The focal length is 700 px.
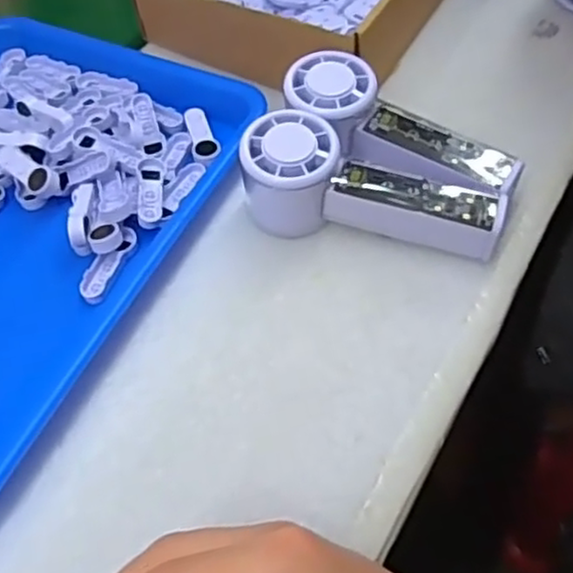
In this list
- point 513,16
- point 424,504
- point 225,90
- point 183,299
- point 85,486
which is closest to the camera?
point 85,486

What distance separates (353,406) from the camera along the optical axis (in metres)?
0.369

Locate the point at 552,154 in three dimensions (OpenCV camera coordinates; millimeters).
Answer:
(174, -87, 448)

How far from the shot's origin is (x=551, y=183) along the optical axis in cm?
43.8

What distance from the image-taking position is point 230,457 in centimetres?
35.9

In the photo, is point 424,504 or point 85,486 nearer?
point 85,486

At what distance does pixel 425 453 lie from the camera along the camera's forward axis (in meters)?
0.354

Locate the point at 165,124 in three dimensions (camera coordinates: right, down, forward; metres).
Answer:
(-0.084, -0.113, 0.475)

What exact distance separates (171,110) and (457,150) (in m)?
0.200

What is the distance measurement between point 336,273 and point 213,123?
0.145 m

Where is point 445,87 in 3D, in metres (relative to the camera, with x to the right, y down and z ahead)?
(0.116, -0.146, 0.496)

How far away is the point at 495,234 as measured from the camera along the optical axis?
1.250ft

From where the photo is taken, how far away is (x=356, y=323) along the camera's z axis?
1.294ft

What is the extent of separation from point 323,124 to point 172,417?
185 millimetres

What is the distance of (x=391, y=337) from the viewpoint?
0.388 meters

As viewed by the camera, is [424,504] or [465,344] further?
[424,504]

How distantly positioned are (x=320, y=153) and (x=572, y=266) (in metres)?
0.237

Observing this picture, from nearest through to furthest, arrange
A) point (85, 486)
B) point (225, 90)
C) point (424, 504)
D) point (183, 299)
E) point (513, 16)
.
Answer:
point (85, 486), point (183, 299), point (225, 90), point (513, 16), point (424, 504)

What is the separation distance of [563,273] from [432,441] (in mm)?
222

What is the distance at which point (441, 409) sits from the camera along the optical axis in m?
0.366

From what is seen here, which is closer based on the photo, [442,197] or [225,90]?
[442,197]

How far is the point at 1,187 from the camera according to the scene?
0.454 m

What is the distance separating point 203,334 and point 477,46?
1.022 feet
